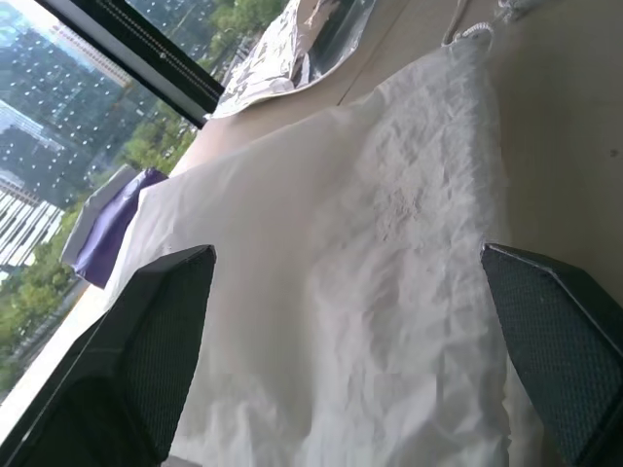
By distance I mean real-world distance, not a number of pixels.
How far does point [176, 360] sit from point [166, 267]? 0.7 inches
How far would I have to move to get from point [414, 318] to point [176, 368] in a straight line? 2.9 inches
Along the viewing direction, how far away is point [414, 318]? 4.7 inches
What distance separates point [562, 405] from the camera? 2.7 inches
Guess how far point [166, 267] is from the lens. 3.1 inches
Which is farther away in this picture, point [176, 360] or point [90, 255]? Point [90, 255]
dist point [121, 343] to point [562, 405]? 3.0 inches
